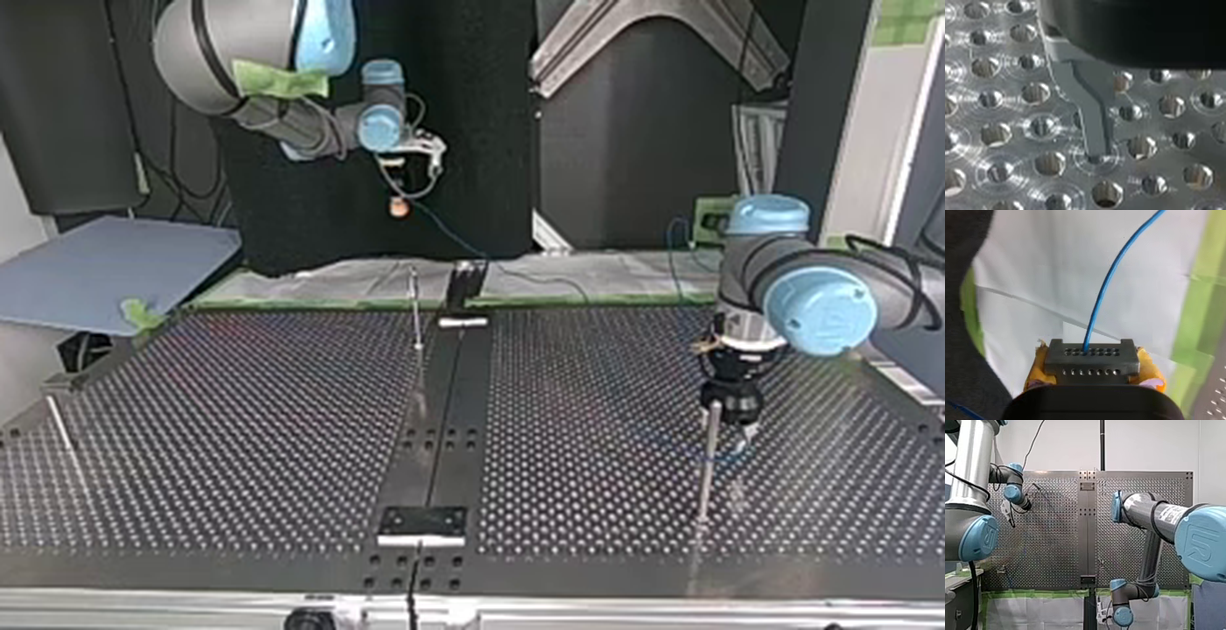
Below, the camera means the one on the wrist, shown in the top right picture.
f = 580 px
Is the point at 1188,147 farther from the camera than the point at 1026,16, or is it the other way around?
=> point at 1026,16
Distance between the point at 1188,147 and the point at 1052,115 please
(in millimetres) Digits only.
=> 45
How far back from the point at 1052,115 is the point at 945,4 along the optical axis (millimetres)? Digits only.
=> 32
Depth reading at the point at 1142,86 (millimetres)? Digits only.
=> 197
